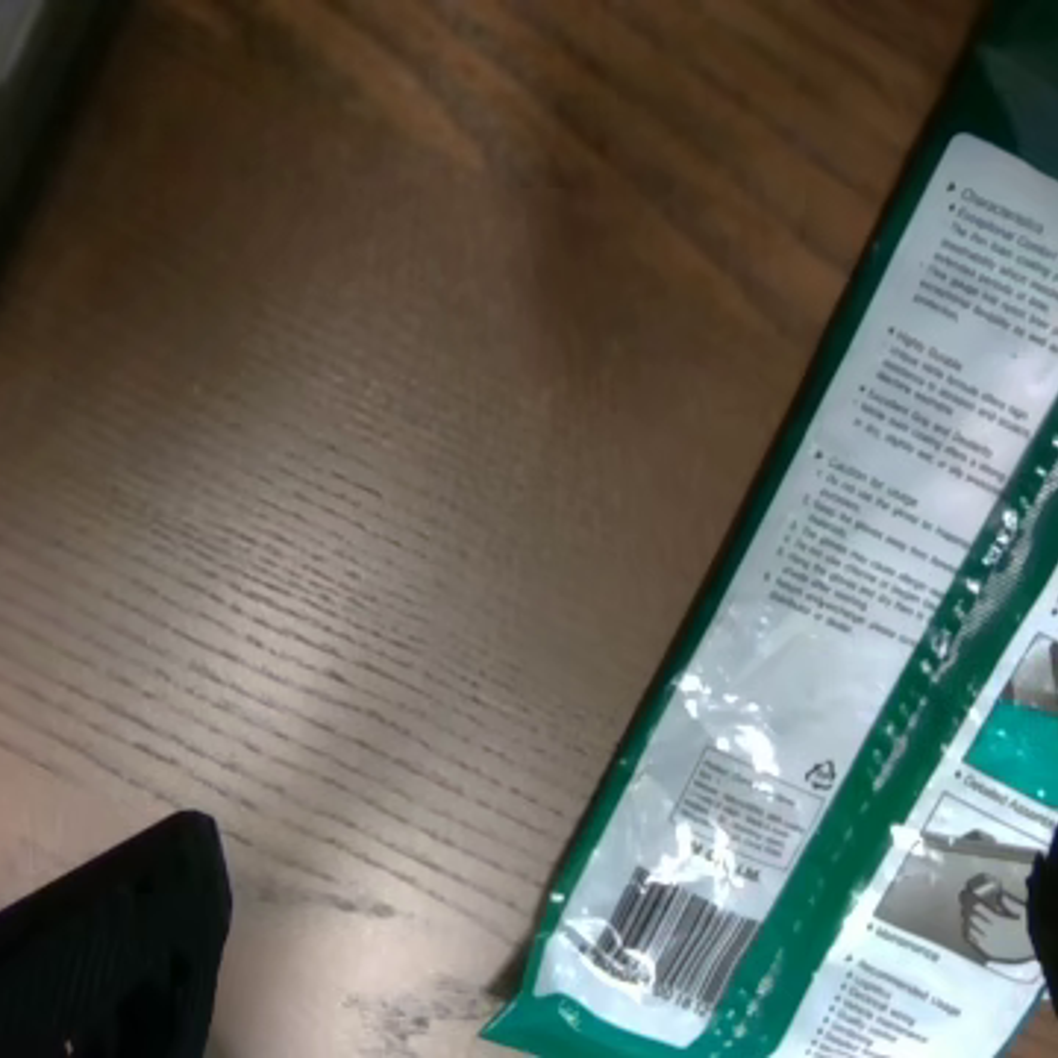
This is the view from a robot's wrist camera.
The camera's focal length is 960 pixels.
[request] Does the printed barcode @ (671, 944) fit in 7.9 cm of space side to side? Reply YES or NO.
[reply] YES
